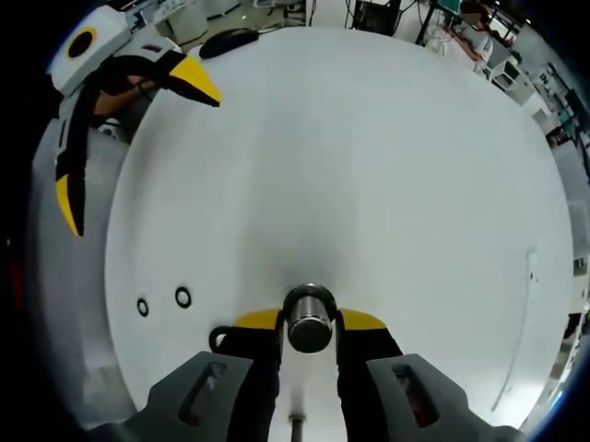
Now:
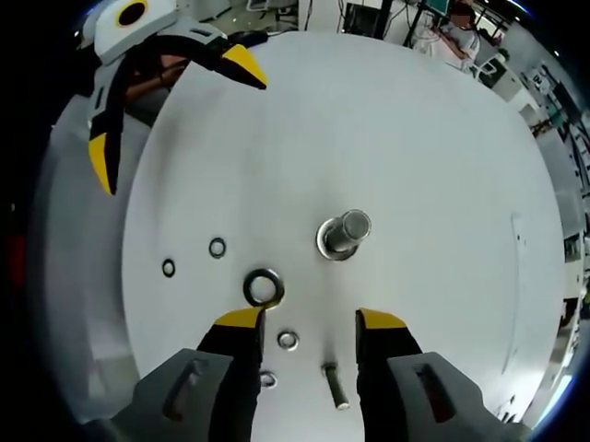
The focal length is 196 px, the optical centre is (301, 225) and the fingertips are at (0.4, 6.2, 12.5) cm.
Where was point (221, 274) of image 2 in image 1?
[191, 322]
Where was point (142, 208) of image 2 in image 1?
[118, 238]
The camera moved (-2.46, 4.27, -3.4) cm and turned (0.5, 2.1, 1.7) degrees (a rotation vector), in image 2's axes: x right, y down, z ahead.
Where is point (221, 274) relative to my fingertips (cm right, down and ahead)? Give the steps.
Match in image 1: (191, 322)
Lens distortion: too large to triangulate
Depth by eye ~ 16.1 cm
Right of the camera ~ -7.2 cm
Down from the camera ~ 4.5 cm
Offset = (right, down, depth) - fingertips = (-7.2, 4.5, 16.1) - (0.4, 6.2, 12.5) = (-7.6, -1.7, 3.6) cm
Would the fingertips close on that exact spot? no
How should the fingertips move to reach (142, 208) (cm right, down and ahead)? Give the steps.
Match in image 1: (118, 238)
Lens distortion: too large to triangulate
Depth by eye ~ 17.5 cm
Right of the camera ~ -18.9 cm
Down from the camera ~ -2.0 cm
Offset = (right, down, depth) - fingertips = (-18.9, -2.0, 17.5) - (0.4, 6.2, 12.5) = (-19.3, -8.2, 5.0) cm
Would the fingertips close on that exact spot? no
